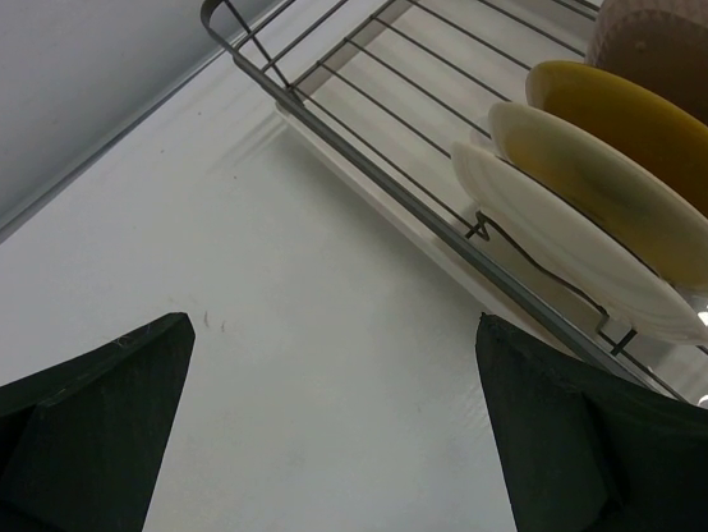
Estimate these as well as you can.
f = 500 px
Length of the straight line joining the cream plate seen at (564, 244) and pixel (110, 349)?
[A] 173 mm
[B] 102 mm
A
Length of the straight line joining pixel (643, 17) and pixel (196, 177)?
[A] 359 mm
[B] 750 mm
A
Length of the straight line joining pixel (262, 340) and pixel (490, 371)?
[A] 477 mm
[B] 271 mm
B
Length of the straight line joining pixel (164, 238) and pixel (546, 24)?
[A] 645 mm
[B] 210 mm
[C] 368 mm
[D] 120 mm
C
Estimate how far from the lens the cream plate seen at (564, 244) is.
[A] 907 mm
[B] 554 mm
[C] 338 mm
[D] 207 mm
D
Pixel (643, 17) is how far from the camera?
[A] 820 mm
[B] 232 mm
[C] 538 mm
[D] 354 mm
B
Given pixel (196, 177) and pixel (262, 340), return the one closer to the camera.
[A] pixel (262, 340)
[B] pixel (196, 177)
A
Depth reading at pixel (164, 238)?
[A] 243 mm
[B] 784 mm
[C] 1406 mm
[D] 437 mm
D
